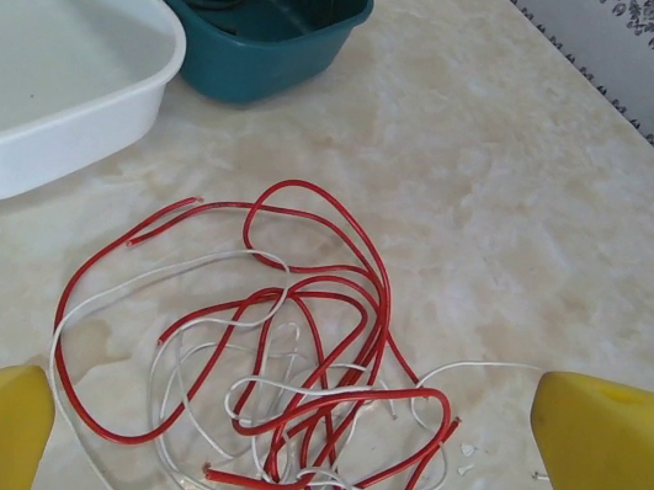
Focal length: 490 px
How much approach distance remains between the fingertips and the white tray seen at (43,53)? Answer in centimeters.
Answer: 26
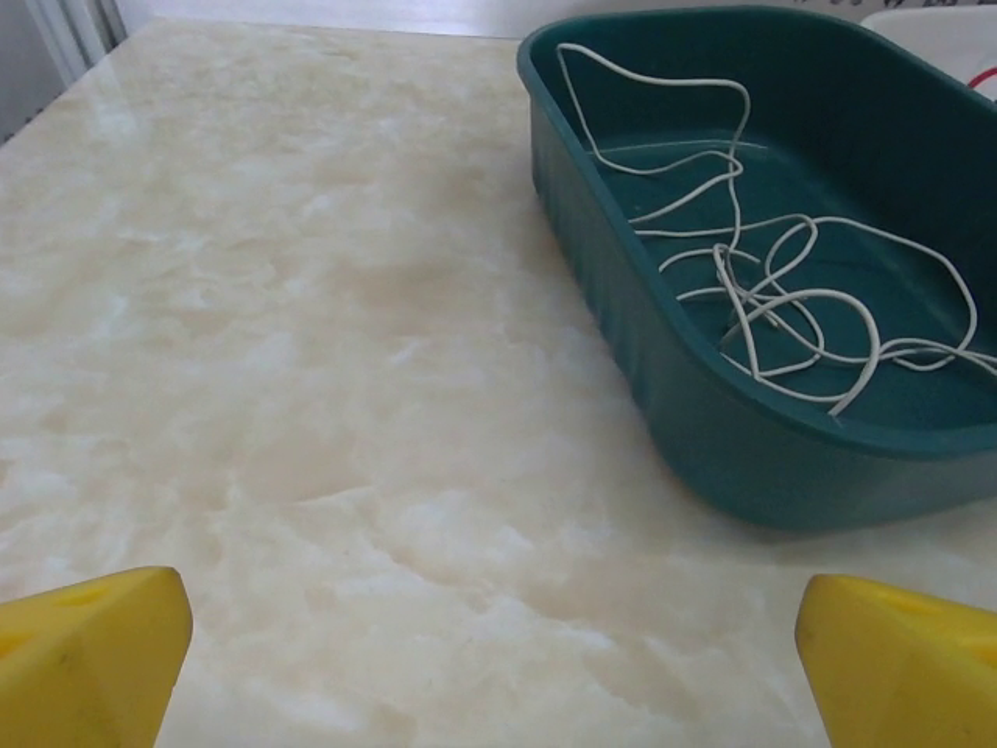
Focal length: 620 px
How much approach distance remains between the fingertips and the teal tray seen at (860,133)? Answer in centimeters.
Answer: 23
